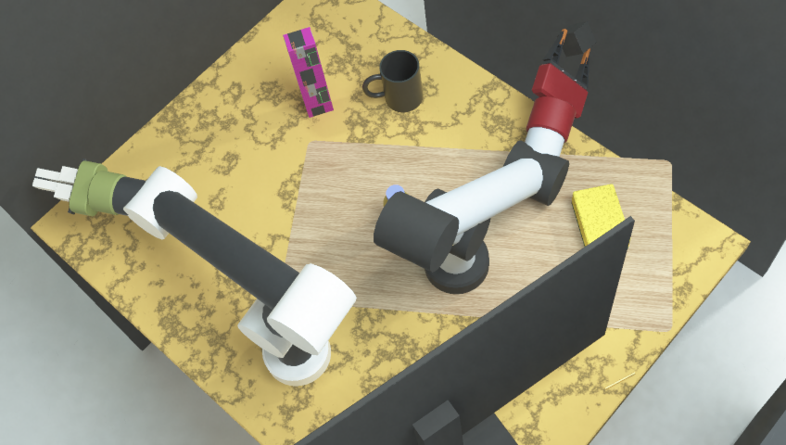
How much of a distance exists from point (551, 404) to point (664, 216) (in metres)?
0.38

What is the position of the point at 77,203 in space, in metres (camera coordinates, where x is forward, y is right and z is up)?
(1.581, -0.514, 0.031)

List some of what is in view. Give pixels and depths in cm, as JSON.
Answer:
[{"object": "sponge", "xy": [596, 211], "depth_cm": 159.7}, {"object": "box", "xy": [309, 71], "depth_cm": 166.9}]

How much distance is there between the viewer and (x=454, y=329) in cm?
156.8

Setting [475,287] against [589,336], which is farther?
[475,287]

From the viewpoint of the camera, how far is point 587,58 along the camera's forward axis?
1.71 metres

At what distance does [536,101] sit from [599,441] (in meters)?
0.83

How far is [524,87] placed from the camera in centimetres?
235.7

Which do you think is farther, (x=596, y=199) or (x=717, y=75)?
(x=717, y=75)

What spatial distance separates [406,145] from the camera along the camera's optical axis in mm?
1737

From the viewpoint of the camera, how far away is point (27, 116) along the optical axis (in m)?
1.57

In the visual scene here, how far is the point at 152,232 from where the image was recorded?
1.59m

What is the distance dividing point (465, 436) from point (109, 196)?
68.2 centimetres

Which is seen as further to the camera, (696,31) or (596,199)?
(696,31)

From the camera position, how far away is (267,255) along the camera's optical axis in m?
1.34

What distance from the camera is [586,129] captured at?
2.29 m

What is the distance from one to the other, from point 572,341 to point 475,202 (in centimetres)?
24.2

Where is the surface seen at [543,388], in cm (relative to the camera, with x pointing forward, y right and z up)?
(150.9, 23.4, -25.9)
